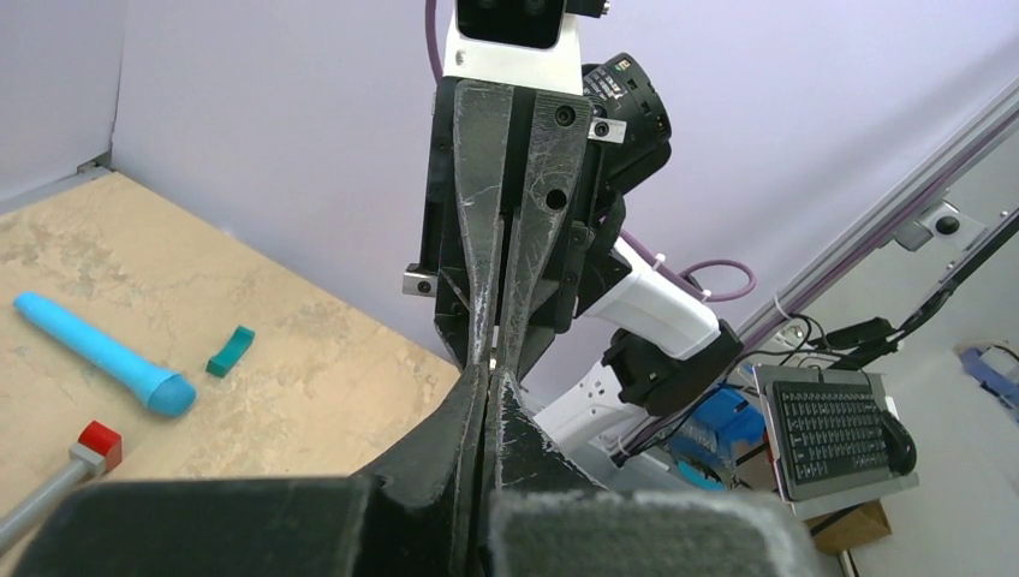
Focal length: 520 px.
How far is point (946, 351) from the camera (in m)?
2.57
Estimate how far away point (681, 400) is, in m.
0.53
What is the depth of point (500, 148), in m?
0.19
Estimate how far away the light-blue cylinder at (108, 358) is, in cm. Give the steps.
Physical size ≈ 24.0 cm
Edges: (14, 305), (189, 405)
Apparent size = √((189 - 14)² + (405 - 305)²) = 202 px
Distance from the camera = focal length × physical size / apparent size = 520 × 24.0 / 202 = 61.8 cm
